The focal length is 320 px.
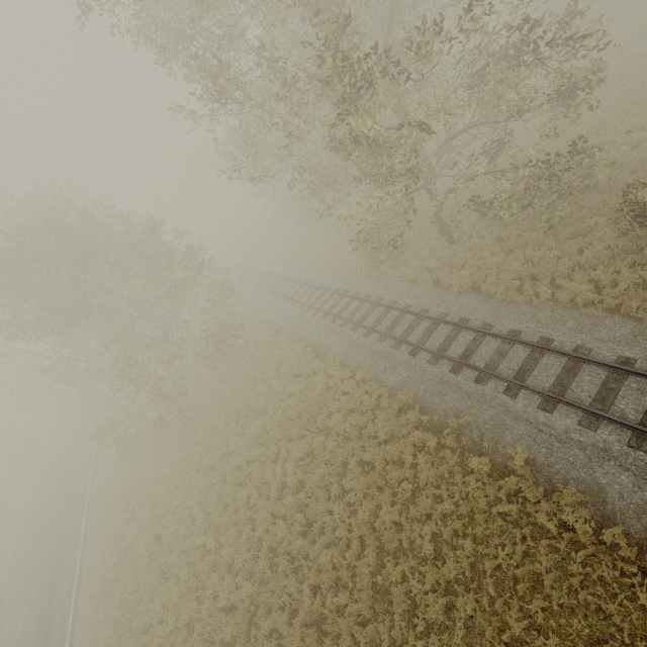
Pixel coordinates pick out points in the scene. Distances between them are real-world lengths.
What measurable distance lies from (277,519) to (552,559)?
8984mm

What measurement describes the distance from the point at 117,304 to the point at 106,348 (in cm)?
319

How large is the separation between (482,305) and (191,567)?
16645mm

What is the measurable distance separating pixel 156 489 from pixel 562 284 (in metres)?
22.8

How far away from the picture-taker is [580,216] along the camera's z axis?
1438cm

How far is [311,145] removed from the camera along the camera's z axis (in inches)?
912

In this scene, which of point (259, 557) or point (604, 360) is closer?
point (604, 360)

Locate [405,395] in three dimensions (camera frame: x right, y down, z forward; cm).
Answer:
(322, 282, 1264)

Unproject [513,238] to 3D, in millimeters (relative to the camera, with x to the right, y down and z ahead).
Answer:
(8826, -3977, 15062)

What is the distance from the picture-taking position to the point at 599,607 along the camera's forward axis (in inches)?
276

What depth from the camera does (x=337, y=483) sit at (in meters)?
12.3

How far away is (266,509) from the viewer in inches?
536

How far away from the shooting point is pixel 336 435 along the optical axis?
13.7 m

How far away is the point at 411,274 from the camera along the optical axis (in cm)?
1802

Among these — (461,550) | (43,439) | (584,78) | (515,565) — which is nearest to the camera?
(515,565)

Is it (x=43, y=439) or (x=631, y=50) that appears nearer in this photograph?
(x=631, y=50)

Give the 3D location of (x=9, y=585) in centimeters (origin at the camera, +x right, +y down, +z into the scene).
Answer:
(-2000, 1671, 2061)

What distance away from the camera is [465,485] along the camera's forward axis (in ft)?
32.7

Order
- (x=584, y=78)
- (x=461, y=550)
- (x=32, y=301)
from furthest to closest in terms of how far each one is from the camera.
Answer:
(x=32, y=301), (x=584, y=78), (x=461, y=550)

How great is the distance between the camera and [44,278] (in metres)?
14.6

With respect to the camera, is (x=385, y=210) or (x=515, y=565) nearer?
(x=515, y=565)

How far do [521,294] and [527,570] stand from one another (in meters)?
9.43
